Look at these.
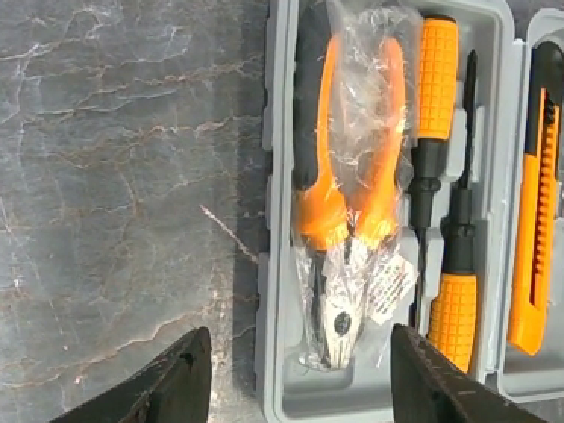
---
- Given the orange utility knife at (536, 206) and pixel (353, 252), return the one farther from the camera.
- The orange utility knife at (536, 206).
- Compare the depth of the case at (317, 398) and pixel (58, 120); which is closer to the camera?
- Pixel (58, 120).
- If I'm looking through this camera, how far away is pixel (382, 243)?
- 0.264 m.
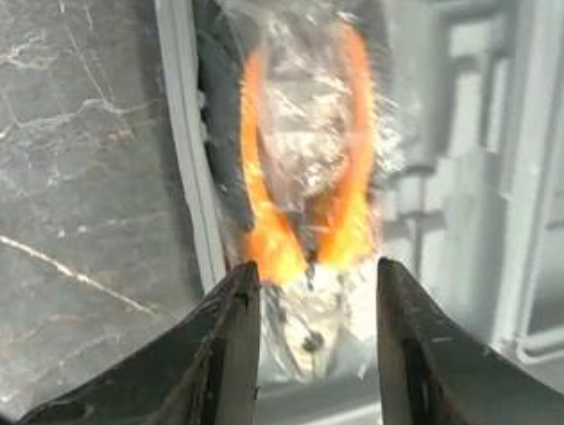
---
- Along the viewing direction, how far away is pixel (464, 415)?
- 0.068 m.
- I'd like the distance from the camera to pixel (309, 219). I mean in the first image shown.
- 0.251 m.
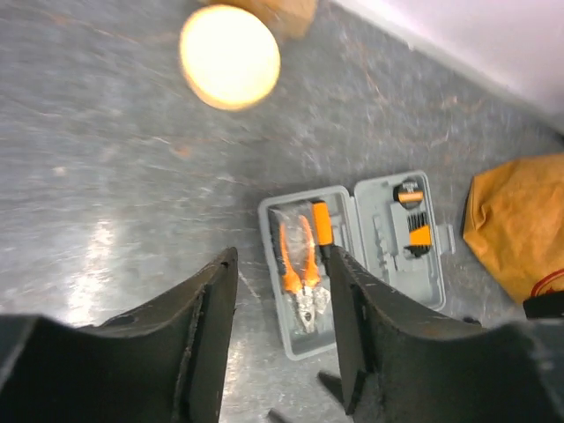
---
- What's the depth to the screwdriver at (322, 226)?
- 0.433 m.
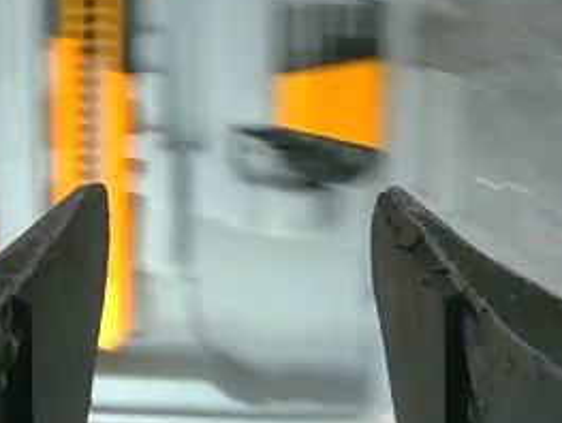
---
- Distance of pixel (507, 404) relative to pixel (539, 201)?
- 0.229 m.
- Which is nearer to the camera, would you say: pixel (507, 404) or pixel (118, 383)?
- Pixel (507, 404).
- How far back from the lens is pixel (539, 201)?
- 0.297 m.
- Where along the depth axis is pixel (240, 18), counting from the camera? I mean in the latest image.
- 0.266 m.
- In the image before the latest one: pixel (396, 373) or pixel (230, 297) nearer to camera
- Pixel (396, 373).
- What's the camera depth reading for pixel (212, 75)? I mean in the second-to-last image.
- 0.373 m.
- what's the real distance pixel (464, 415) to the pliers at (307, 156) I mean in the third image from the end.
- 0.153 m.
